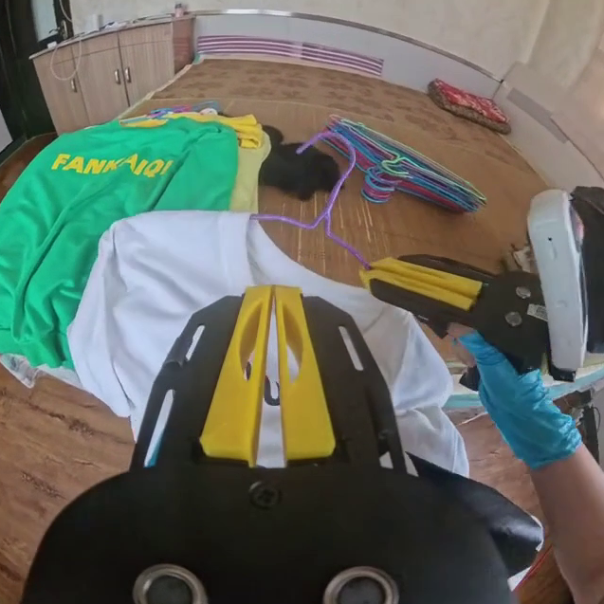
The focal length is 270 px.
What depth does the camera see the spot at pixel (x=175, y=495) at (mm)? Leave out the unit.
45
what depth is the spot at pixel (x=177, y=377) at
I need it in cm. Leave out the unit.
7.6
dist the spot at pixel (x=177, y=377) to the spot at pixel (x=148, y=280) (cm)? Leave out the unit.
29.9
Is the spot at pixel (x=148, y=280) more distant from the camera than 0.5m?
No
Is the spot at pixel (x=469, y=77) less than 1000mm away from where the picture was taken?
No
